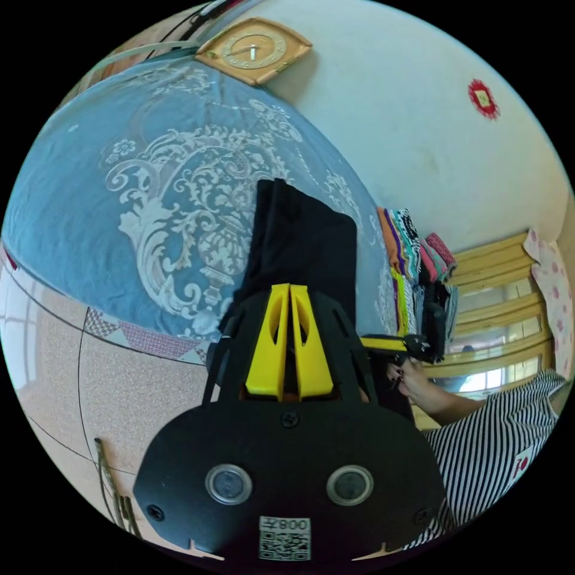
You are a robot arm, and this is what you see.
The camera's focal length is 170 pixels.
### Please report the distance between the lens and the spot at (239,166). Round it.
37 centimetres

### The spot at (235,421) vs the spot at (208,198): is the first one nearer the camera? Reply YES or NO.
YES

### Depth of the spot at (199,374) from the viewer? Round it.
85 centimetres

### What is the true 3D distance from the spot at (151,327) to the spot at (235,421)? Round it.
28 centimetres

